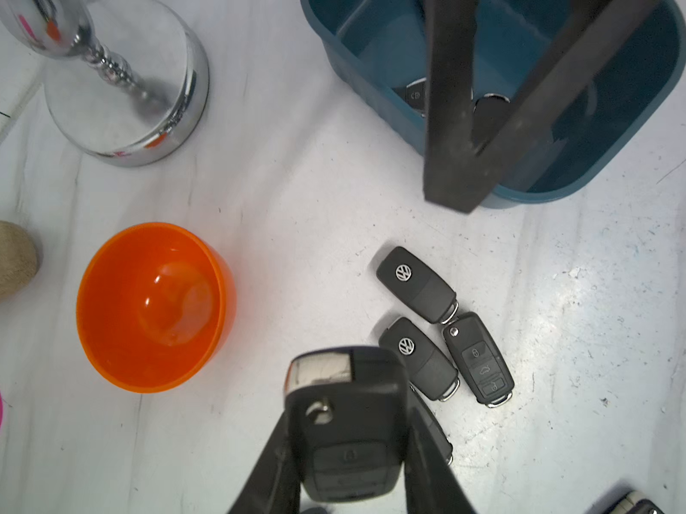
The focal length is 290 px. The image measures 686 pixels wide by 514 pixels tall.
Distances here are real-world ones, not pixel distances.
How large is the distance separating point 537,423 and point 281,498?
240 millimetres

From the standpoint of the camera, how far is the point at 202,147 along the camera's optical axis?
26.8 cm

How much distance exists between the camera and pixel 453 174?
0.079 metres

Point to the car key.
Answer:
(346, 427)

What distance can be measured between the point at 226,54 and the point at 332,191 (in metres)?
0.160

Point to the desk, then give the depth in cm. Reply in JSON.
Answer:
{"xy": [327, 200], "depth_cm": 25.3}

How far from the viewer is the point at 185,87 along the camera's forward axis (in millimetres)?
256

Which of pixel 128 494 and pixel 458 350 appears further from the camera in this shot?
pixel 128 494

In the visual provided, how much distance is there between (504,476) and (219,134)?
36.2 cm

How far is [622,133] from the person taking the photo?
17.4 cm

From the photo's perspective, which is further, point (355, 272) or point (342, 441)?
point (355, 272)

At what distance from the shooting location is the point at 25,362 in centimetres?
26.9

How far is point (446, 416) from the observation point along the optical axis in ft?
0.757

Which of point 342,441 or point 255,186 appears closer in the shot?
point 342,441

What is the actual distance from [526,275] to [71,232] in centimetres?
40.8

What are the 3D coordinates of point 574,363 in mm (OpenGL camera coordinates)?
(183, -79, -225)

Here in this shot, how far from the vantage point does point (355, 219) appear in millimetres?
249

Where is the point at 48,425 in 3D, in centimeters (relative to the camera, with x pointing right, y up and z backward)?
(-26.4, -14.1, -26.3)

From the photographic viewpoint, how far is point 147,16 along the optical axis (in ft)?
0.855
